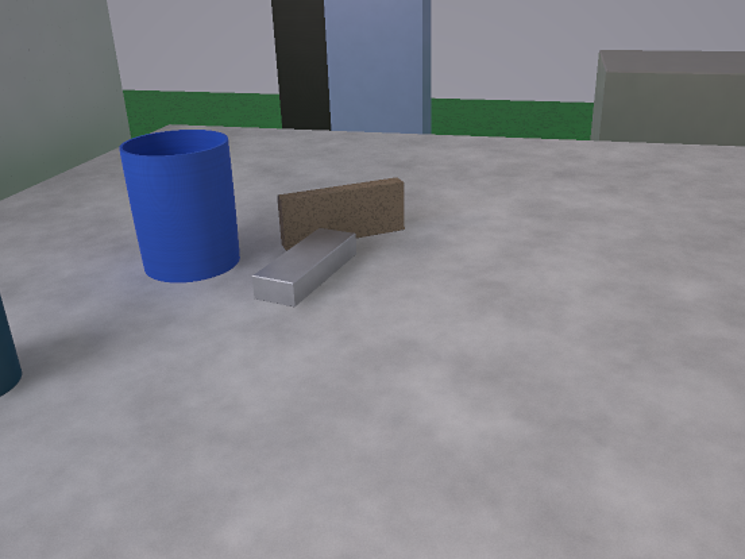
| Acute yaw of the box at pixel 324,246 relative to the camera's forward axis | 26° |
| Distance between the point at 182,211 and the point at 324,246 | 4.8 inches |
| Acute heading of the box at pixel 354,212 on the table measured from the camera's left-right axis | 21° |
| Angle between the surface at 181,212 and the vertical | 1° |
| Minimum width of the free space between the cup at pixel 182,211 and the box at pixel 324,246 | 2.1 inches |
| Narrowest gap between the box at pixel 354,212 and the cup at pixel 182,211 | 1.6 inches |
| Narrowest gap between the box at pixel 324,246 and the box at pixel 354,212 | 0.3 inches |
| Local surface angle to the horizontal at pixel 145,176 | 90° |
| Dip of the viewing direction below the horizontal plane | 26° |
